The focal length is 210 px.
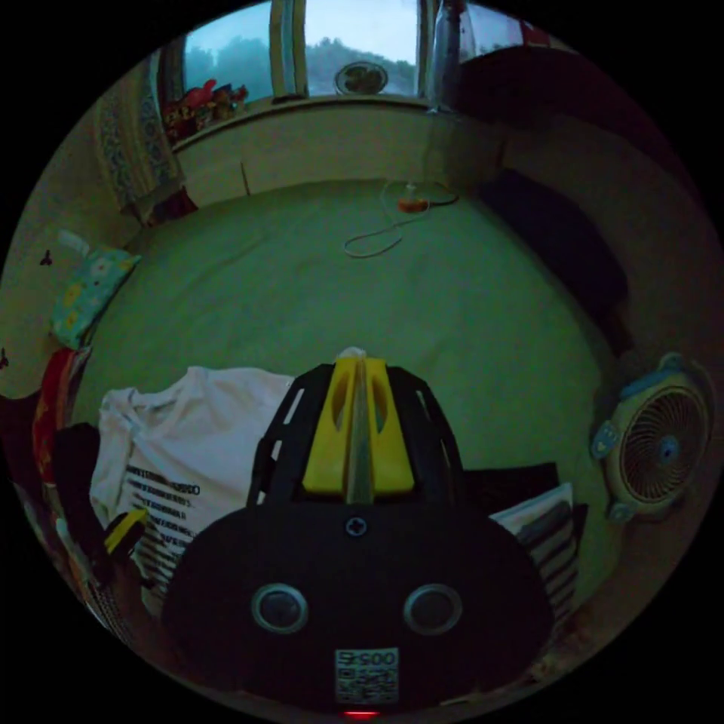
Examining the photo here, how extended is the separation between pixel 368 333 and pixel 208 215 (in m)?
1.258

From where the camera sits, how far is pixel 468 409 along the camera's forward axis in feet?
1.099

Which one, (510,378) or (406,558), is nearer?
(406,558)

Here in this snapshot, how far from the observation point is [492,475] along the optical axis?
274 millimetres

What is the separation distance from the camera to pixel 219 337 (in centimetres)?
41.6

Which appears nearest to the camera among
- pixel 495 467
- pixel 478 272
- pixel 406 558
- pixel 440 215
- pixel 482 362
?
pixel 406 558

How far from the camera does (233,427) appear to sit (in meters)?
0.321

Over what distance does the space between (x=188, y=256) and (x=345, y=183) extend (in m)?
0.864

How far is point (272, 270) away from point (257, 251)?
5.96 inches

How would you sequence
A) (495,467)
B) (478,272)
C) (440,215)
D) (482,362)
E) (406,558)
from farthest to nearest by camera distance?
1. (440,215)
2. (478,272)
3. (482,362)
4. (495,467)
5. (406,558)

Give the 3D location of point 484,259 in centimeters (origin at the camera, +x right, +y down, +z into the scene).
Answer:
(37.9, -34.2, 55.1)

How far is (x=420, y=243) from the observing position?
0.576 metres

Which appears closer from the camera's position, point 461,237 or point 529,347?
point 529,347

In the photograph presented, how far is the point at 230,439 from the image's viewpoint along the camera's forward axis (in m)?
0.312

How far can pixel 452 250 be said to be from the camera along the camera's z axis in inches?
22.12

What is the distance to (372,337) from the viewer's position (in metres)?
0.408

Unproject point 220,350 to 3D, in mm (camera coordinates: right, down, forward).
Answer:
(-311, -40, 400)

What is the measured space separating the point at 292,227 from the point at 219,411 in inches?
26.19

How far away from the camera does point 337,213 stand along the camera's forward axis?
68.8cm

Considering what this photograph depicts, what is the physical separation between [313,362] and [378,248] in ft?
1.327

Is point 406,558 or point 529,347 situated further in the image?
point 529,347

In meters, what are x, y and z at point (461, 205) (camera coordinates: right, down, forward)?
(0.466, -0.771, 0.767)

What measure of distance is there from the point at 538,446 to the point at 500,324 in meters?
0.275
